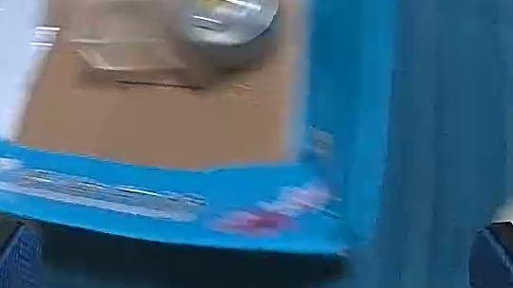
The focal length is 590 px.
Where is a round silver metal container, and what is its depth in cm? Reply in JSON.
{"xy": [223, 3], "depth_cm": 39.2}
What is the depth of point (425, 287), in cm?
35.4
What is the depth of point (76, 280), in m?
0.41
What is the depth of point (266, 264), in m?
0.38
